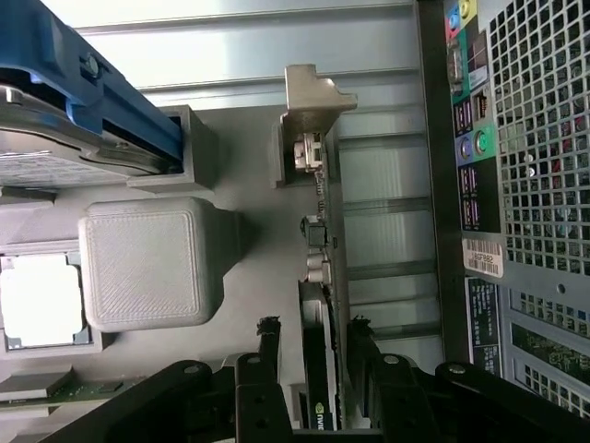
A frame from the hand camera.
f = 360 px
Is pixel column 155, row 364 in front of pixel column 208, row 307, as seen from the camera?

No

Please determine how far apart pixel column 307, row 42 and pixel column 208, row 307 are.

Around 19.2 cm

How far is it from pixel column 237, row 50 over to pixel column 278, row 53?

Around 2.5 cm

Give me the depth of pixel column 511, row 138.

Around 15.8 cm

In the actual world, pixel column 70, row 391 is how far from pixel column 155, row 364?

Around 4.5 cm

